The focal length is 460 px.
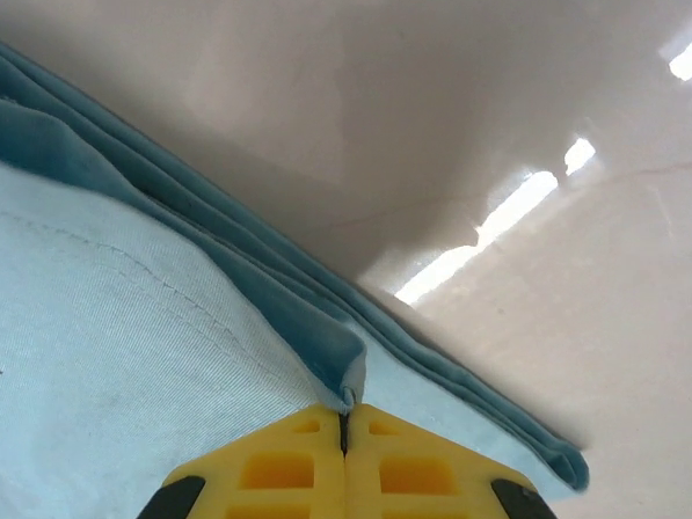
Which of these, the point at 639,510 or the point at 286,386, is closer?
the point at 286,386

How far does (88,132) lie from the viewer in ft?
0.31

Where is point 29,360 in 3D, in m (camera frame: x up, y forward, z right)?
(-0.032, 0.141, -0.100)

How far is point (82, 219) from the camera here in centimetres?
9.9

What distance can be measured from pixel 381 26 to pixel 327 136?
0.072 feet

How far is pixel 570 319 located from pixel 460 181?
4.4 centimetres

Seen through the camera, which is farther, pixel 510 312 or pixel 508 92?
pixel 510 312

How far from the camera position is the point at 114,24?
8.4 centimetres

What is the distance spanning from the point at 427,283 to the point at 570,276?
3.1 centimetres

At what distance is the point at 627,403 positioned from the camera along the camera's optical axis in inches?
4.58

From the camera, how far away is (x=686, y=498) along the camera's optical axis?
13.5 cm

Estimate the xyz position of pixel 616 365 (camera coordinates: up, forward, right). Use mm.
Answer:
(-26, 110, 65)

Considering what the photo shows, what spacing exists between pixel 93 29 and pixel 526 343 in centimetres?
11.5

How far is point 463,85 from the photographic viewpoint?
0.258 feet

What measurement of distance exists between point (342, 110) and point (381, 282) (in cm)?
4.1

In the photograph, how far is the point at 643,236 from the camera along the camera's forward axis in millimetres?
89

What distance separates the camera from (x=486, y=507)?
0.187ft

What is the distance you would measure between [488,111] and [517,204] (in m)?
0.02

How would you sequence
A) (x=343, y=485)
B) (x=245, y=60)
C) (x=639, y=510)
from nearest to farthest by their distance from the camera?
(x=343, y=485), (x=245, y=60), (x=639, y=510)

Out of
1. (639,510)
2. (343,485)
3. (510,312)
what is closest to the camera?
(343,485)

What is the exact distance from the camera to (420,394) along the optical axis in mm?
121

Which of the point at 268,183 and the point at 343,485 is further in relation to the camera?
the point at 268,183

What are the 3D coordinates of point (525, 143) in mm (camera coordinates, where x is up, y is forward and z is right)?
(21, 82, 32)
